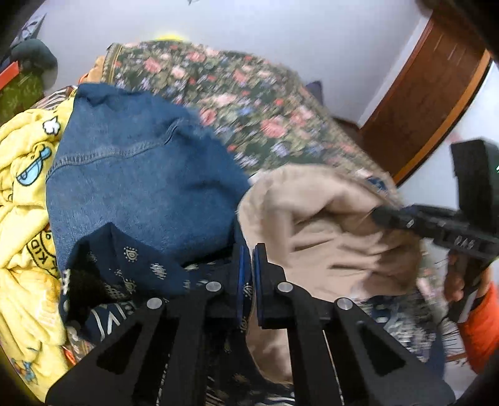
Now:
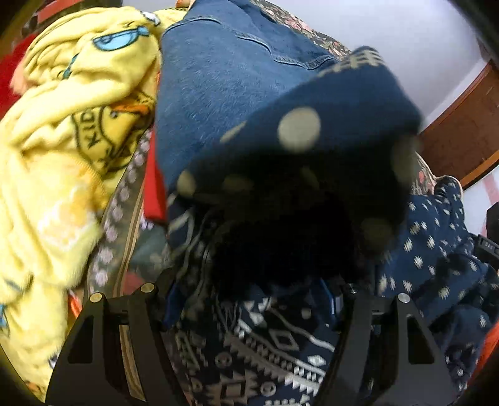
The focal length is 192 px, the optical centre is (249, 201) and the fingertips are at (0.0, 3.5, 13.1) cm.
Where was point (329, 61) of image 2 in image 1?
[176, 129]
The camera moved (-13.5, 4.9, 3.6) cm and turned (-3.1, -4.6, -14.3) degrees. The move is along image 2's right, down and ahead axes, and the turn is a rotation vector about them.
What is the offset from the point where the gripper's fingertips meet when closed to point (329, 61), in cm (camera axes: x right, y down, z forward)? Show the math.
Same point in image 1: (176, 129)
Lens distortion: too large to triangulate
Estimated depth ≈ 16.3 cm
Right of the camera ≈ 9.3 cm
Down from the camera ≈ -16.3 cm
Offset = (right, down, depth) - fingertips = (9.3, -16.3, 16.3) - (0.0, 3.5, 13.1) = (9.3, -19.8, 3.2) cm
Between the fingers? no
